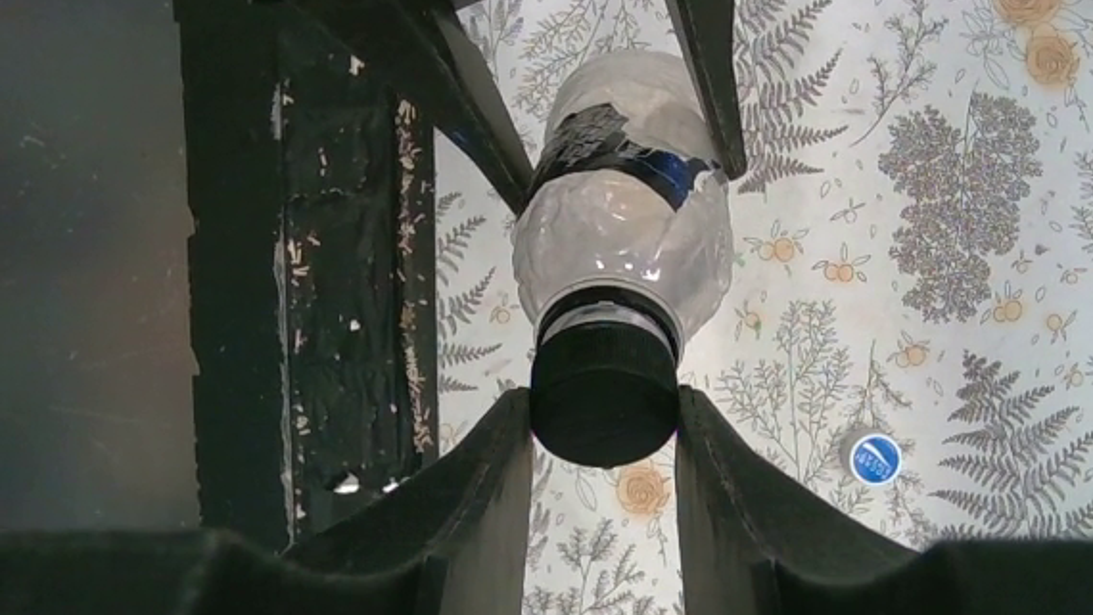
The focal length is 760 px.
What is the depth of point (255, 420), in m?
0.430
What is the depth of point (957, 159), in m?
0.420
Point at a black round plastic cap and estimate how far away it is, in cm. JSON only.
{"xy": [606, 391], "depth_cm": 13.9}
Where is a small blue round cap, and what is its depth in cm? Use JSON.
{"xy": [875, 458], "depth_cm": 40.7}
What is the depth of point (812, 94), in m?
0.422
